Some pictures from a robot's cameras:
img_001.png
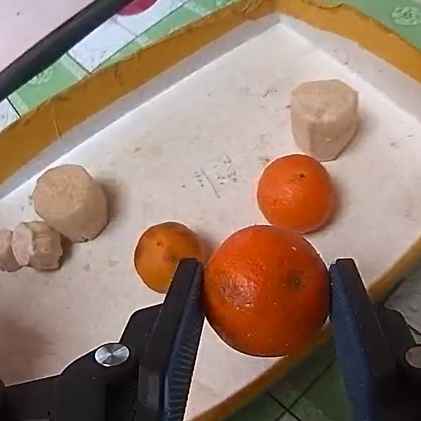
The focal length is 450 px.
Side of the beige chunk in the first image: right.
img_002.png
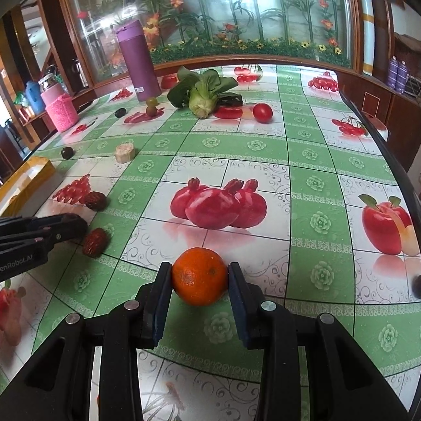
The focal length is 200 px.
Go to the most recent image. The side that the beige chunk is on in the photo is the left.
